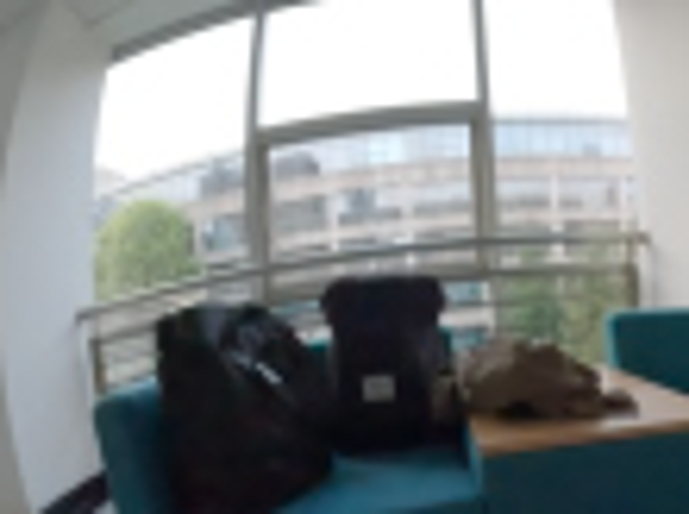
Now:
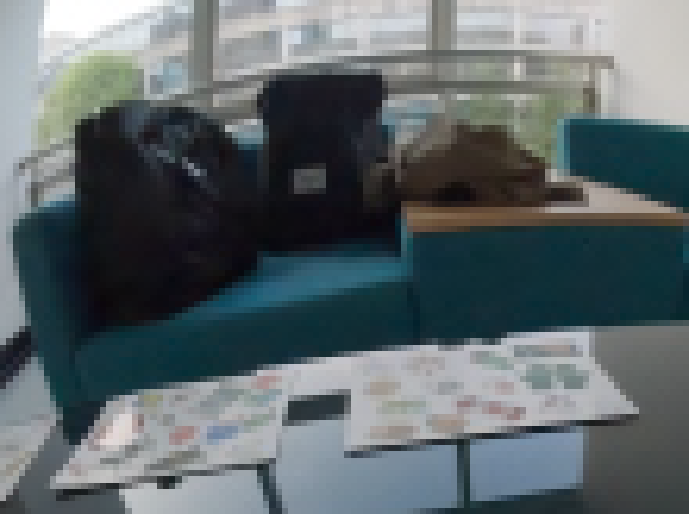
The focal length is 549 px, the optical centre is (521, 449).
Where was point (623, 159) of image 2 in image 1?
[667, 352]
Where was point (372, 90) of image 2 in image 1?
[430, 297]
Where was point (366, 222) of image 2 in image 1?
[434, 430]
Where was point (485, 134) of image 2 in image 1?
[542, 353]
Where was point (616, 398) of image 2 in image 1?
out of view
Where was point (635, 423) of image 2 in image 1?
out of view
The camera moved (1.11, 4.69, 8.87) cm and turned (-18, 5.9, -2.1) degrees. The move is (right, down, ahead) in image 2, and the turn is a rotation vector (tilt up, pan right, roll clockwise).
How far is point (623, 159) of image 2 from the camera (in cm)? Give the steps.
Match in image 1: (667, 352)
Lens distortion: too large to triangulate
Depth by eye ≈ 136.9 cm
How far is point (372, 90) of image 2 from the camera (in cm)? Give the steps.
Match in image 1: (430, 297)
Lens distortion: too large to triangulate
Depth by eye ≈ 104.3 cm
